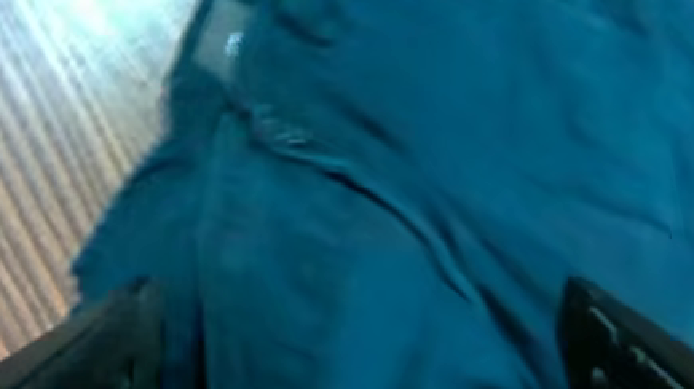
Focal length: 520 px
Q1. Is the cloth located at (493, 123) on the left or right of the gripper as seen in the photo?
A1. right

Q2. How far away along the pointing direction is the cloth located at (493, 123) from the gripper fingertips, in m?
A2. 0.187 metres

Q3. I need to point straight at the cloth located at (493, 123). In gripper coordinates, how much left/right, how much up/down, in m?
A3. right 0.073 metres and down 0.057 metres

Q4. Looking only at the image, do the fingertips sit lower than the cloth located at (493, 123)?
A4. yes

